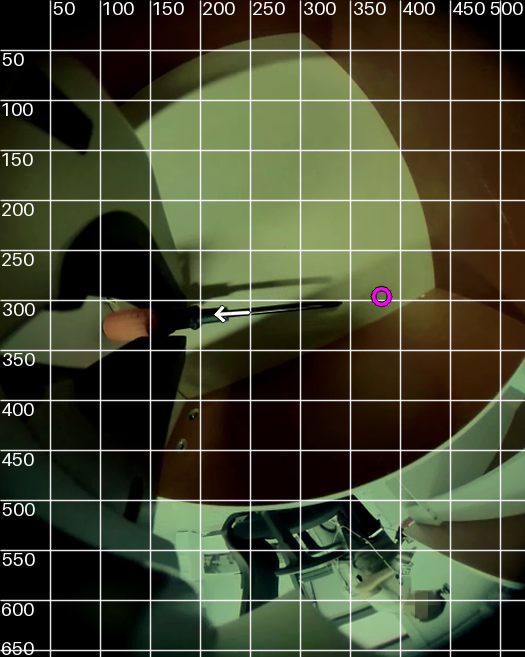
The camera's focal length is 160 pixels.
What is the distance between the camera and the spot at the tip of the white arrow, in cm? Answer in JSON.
{"estimate_cm": 10.1}

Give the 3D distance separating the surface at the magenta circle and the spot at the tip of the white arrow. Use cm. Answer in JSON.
{"estimate_cm": 11.9}

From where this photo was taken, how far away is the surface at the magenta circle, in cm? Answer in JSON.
{"estimate_cm": 10.3}

